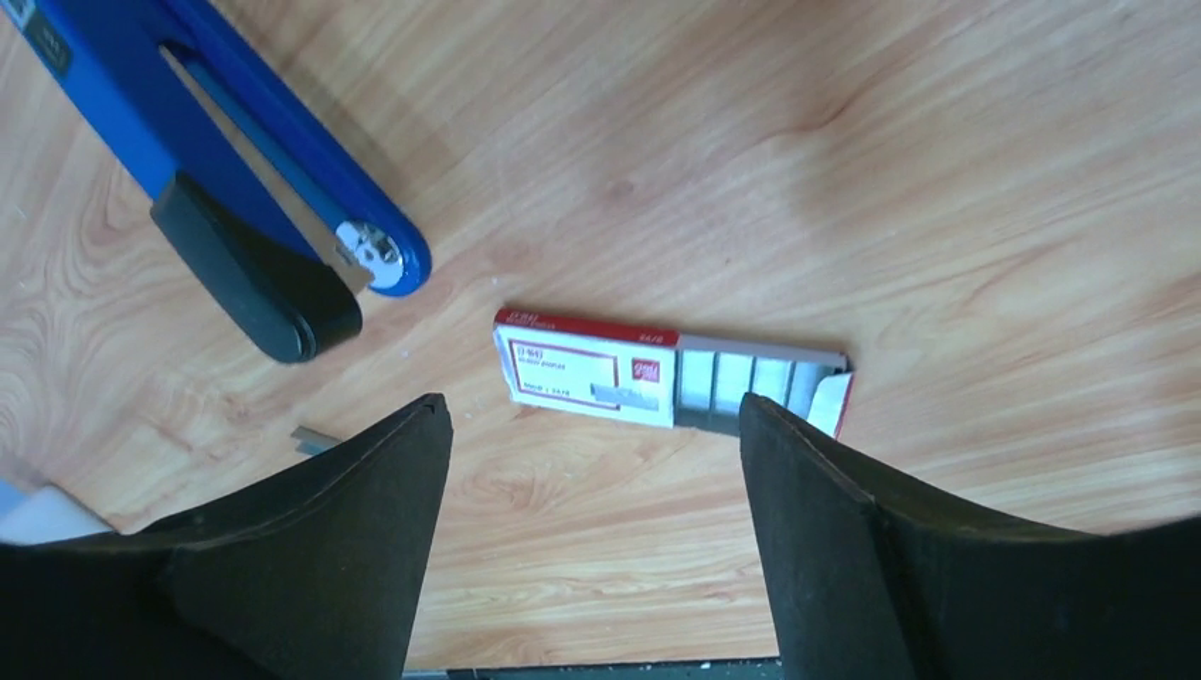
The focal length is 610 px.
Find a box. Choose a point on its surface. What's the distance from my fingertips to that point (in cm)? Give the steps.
Where the fingertips would meet: pixel (570, 410), depth ≈ 14.9 cm
Box: pixel (588, 371), depth ≈ 22.4 cm
Ahead = object depth - fingertip depth = 22.4 - 14.9 = 7.5 cm
Right of the fingertips ≈ 0.4 cm
Down from the fingertips ≈ -0.5 cm
Distance = sqrt(ahead^2 + right^2 + down^2) = sqrt(7.5^2 + 0.4^2 + (-0.5)^2) = 7.5 cm
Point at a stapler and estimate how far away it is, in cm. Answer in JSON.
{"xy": [114, 119], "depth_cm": 17.1}
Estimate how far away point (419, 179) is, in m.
0.207
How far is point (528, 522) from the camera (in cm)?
32.0
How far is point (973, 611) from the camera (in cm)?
5.6
